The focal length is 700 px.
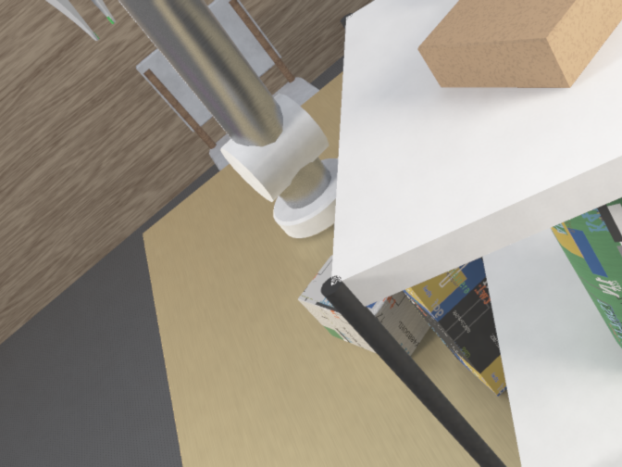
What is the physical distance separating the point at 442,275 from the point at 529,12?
322 millimetres

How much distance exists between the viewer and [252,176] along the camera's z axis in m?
0.940

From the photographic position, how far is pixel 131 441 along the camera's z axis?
8.123 feet

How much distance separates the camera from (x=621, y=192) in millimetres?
216

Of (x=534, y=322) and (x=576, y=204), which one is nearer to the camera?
(x=576, y=204)

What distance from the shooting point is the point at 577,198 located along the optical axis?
21.8 cm

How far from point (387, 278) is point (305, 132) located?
71.0 cm

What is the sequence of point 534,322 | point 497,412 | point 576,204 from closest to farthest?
point 576,204
point 534,322
point 497,412

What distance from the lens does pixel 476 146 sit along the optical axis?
0.254 meters

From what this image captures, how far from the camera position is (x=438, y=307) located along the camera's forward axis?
1.843 feet

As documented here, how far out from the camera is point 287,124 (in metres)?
0.933

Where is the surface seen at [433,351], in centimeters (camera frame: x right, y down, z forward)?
(12.5, 12.0, 71.0)

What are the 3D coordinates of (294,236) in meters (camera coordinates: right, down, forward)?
(-0.023, 0.005, 1.011)

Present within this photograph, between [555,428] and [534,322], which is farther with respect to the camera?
[534,322]

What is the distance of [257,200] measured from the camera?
117.3 centimetres

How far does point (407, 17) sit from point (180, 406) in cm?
66.8

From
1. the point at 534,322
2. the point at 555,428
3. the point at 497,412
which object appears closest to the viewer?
the point at 555,428

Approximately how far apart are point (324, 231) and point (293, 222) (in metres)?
0.044

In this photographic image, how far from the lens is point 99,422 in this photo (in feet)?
8.814

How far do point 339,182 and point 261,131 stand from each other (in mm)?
632

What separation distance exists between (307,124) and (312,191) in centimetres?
9.7

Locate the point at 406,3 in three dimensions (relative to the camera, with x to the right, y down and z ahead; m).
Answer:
(0.053, -0.127, 0.386)
